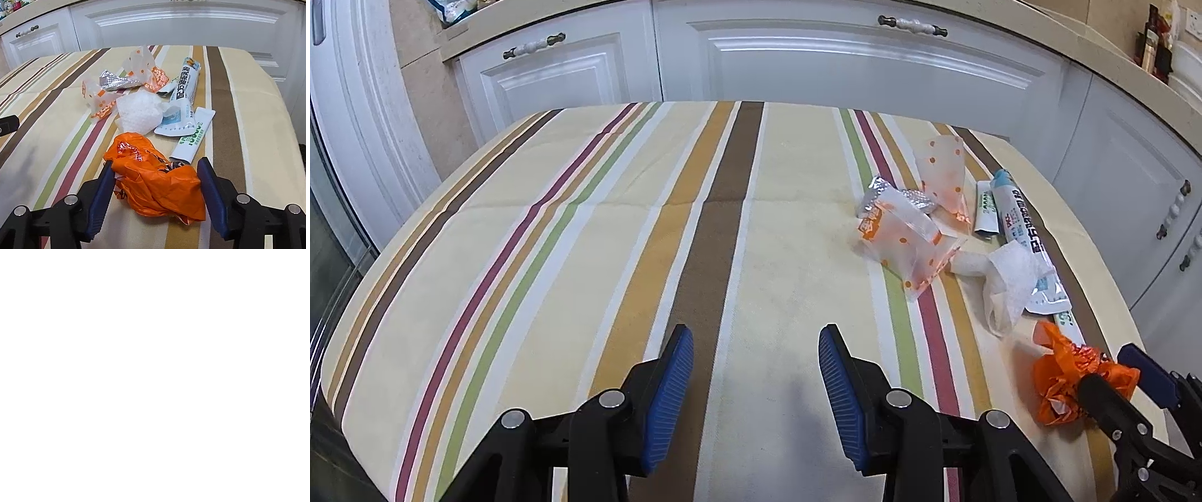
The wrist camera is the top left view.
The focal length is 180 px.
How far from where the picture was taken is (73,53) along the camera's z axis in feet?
1.621

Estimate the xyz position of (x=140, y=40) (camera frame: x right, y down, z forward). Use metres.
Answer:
(-0.040, -0.266, 0.539)

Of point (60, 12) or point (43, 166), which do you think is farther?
point (60, 12)

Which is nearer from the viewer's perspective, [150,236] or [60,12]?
[150,236]

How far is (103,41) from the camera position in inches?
21.79

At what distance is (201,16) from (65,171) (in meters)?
0.530

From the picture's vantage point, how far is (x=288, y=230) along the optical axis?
5.0 centimetres

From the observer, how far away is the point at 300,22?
0.403m

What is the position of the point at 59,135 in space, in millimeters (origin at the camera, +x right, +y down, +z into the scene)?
(-119, 15, 214)

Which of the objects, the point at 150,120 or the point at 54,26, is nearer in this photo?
the point at 150,120

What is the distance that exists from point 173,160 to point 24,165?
17.6 centimetres

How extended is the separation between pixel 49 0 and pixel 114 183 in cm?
63.0

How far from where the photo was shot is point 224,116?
0.203 m

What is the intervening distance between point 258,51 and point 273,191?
0.558 metres

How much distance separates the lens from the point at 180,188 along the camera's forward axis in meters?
0.103

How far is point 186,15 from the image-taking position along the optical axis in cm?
47.1

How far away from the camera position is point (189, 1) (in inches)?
17.33

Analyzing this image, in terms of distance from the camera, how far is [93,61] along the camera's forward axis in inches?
15.77

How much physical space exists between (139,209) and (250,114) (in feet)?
0.555

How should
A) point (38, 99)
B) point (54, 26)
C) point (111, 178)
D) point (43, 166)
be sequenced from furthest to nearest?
point (54, 26)
point (38, 99)
point (43, 166)
point (111, 178)

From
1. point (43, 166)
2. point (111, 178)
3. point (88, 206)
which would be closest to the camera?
point (88, 206)

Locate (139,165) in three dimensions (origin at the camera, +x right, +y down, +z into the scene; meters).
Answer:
(-0.008, 0.026, 0.112)

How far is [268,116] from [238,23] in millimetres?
424
